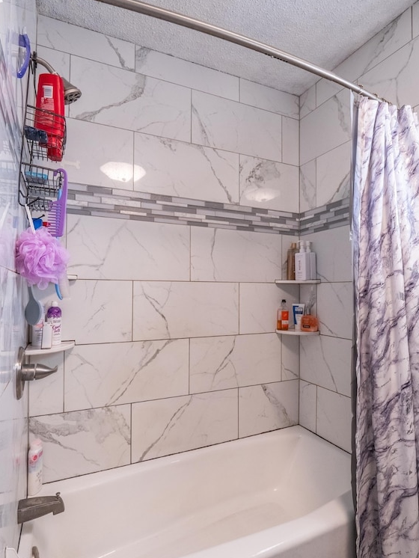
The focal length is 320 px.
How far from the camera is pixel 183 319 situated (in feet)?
5.57

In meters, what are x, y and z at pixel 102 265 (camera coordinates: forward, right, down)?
(1.54, -0.52, -0.06)

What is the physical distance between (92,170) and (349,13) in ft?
4.55

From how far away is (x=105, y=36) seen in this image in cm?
160

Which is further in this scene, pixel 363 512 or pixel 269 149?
pixel 269 149

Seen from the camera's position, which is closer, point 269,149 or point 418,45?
point 418,45

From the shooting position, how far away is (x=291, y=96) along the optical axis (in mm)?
2062

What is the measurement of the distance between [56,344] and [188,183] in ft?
3.43

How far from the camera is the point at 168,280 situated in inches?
65.8

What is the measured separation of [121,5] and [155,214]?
850 mm

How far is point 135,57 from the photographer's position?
1.66m

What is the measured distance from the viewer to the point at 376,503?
1.15 metres

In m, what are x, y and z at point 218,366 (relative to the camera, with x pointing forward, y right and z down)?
(1.77, 0.05, 0.50)

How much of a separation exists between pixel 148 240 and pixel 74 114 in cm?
67

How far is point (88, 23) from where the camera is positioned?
1.54 meters

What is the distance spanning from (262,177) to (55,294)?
1.34 m

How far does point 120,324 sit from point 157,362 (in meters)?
0.28

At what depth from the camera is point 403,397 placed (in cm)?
108

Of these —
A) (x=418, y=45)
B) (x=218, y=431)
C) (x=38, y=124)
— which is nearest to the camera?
(x=38, y=124)

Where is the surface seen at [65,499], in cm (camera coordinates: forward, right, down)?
(134, -62, 96)

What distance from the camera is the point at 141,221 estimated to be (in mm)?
1624

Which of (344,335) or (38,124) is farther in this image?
(344,335)

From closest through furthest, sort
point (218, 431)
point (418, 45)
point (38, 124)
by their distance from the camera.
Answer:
point (38, 124) → point (418, 45) → point (218, 431)
